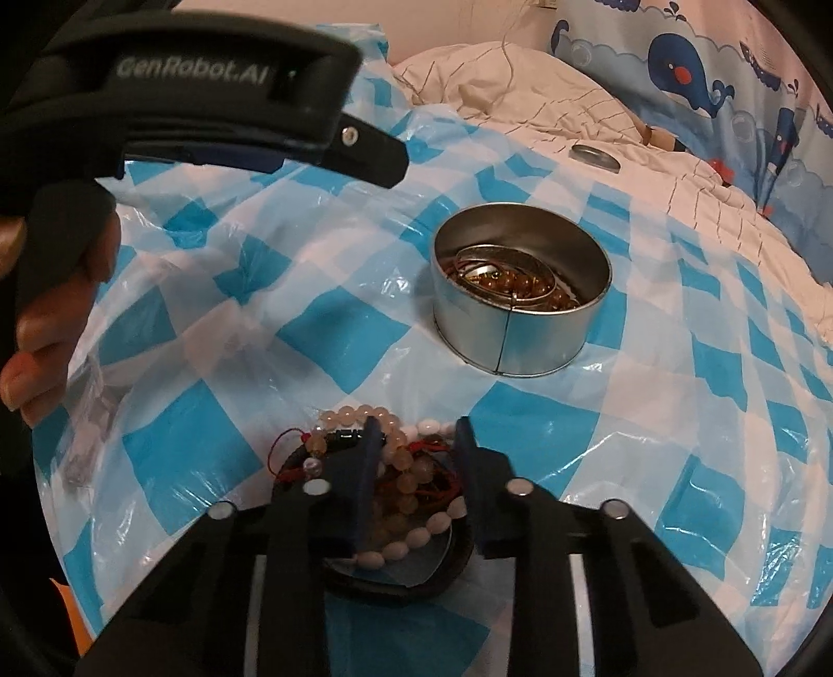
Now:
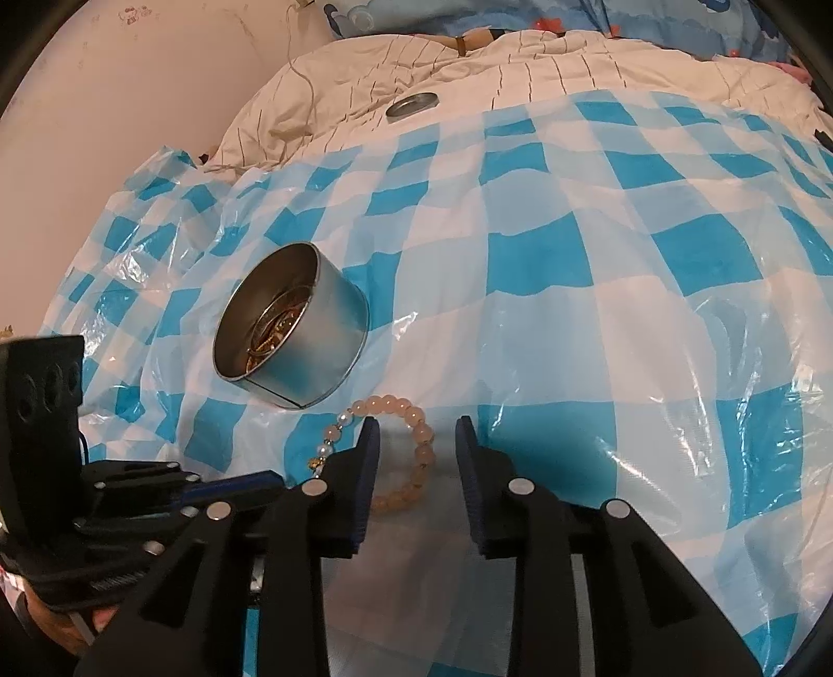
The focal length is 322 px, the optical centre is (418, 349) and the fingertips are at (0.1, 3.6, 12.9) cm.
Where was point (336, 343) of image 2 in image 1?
[572, 341]
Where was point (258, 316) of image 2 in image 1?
[469, 244]
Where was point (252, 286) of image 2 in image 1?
[486, 217]
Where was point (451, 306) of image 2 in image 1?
[665, 367]
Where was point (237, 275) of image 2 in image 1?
[440, 188]
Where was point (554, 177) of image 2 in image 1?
[725, 315]
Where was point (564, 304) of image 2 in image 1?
[735, 415]
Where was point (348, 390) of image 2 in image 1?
[567, 385]
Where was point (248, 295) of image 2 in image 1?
[475, 221]
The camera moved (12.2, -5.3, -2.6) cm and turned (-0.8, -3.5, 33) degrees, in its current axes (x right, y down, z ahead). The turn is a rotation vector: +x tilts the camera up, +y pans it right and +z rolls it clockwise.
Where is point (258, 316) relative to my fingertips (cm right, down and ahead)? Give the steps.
In image 1: (469, 244)
Lens distortion: too large to triangulate
Estimated depth ≈ 22.3 cm
Right of the camera ≈ -12.2 cm
Down from the camera ≈ -2.5 cm
From the fingertips = (right, down, depth) - fingertips = (-12.2, -2.5, 22.3) - (0.1, 3.6, 12.9) = (-12.3, -6.1, 9.4) cm
Between the fingers? no
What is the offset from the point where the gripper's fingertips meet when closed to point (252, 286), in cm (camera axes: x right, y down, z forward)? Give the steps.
In image 1: (486, 217)
Lens distortion: too large to triangulate
Estimated depth ≈ 21.3 cm
Right of the camera ≈ -12.3 cm
Down from the camera ≈ -4.7 cm
From the fingertips = (right, down, depth) - fingertips = (-12.3, -4.7, 21.3) - (0.1, 3.6, 12.9) = (-12.4, -8.3, 8.4) cm
Between the fingers? no
